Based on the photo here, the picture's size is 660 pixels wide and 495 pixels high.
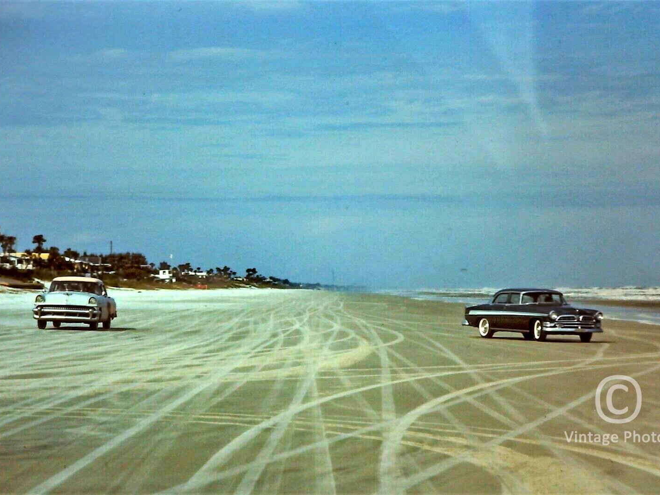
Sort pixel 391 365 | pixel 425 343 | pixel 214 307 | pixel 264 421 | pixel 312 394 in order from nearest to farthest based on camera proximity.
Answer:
pixel 264 421, pixel 312 394, pixel 391 365, pixel 425 343, pixel 214 307

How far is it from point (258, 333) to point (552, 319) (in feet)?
26.2

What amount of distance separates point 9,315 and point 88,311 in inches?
424

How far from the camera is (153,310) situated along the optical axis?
4620 cm

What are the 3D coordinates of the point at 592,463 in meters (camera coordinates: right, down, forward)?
(2.22, 1.83, 7.93)

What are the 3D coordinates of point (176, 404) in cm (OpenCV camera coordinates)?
(-183, 187, 1117)

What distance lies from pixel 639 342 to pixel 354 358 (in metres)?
9.39

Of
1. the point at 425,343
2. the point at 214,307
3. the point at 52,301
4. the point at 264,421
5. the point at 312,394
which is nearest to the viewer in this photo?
the point at 264,421

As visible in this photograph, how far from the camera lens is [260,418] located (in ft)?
33.2

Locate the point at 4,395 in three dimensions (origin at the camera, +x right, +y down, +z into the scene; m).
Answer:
(-4.11, 1.88, 11.85)

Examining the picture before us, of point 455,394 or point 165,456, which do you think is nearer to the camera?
point 165,456

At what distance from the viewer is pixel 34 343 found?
21348mm

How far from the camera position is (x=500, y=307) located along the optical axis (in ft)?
84.6

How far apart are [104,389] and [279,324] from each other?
19.3 metres

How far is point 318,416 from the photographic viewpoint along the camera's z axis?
10.2m

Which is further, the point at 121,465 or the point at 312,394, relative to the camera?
the point at 312,394

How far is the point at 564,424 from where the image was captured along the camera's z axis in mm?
9895

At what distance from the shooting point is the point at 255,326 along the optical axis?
30433mm

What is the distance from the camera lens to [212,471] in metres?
7.43

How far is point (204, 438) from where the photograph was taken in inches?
348

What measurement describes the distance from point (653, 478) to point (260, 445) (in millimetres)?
3376

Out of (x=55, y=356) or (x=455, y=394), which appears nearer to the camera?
(x=455, y=394)

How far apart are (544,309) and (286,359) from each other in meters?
9.60
